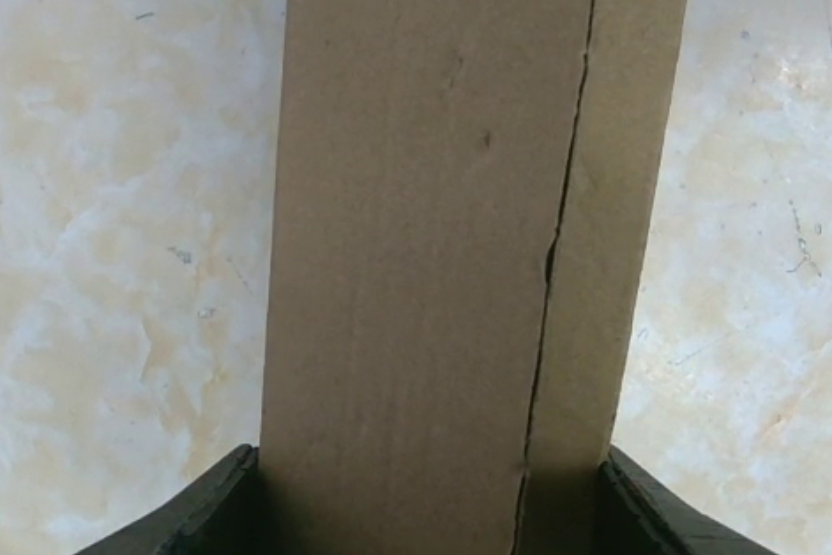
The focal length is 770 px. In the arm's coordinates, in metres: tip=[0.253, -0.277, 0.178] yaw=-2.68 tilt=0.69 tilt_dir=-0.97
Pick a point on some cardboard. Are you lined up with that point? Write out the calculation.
Cardboard: pixel (479, 57)
Where the gripper would land if lowered vertically: (427, 466)
Error right in the picture ≈ 0.011 m
Error up in the picture ≈ 0.068 m
Picture right, in the arm's axes = (cos(yaw), sin(yaw)) = (cos(-2.68), sin(-2.68)) = (-0.895, -0.445)
Picture up, in the arm's axes = (-sin(yaw), cos(yaw)) = (0.445, -0.895)
Move = error right × picture right + error up × picture up = 0.011 × (-0.895, -0.445) + 0.068 × (0.445, -0.895) = (0.020, -0.066) m
Target = tip + move = (0.253, -0.277) + (0.020, -0.066) = (0.273, -0.343) m
Length of the move = √(0.020² + (-0.066)²) = 0.069 m
Lined up (within 0.02 m)? 0.069 ≥ 0.02, so no
